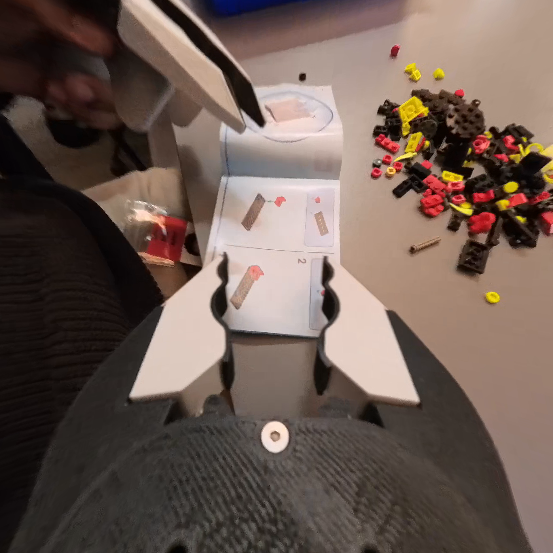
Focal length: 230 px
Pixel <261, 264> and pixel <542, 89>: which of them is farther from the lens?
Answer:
Pixel <542, 89>.
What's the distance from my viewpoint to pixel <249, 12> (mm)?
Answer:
284 millimetres.
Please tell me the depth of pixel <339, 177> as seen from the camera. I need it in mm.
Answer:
203 millimetres.
